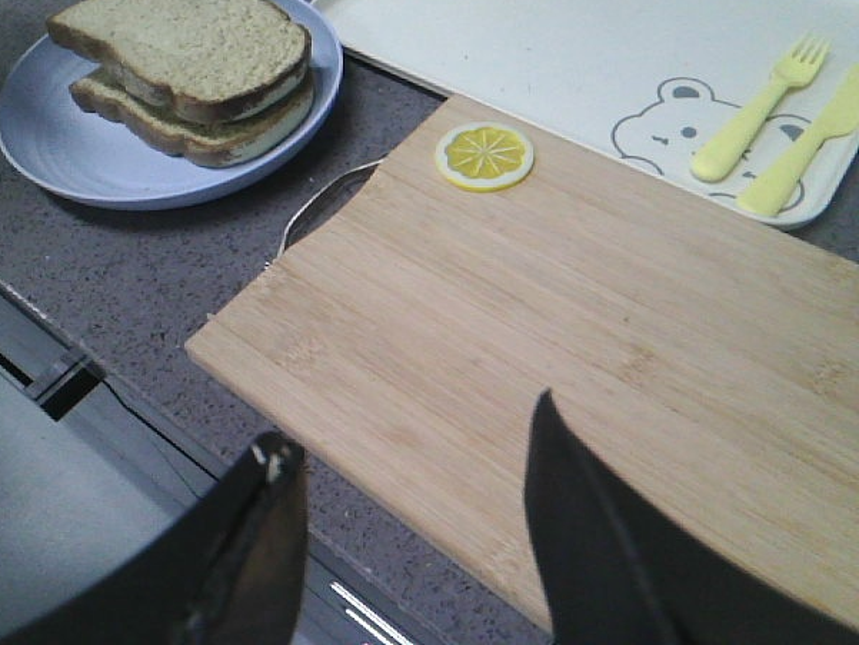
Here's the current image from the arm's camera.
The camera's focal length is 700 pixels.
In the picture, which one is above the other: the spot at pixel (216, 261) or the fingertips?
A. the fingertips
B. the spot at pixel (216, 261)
B
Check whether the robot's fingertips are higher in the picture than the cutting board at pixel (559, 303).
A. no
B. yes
A
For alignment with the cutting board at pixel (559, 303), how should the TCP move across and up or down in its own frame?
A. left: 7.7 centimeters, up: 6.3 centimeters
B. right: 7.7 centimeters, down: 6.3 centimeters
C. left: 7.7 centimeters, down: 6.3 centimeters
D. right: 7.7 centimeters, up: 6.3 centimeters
B
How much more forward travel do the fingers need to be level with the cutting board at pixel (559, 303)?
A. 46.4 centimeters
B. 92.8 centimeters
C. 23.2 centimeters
C
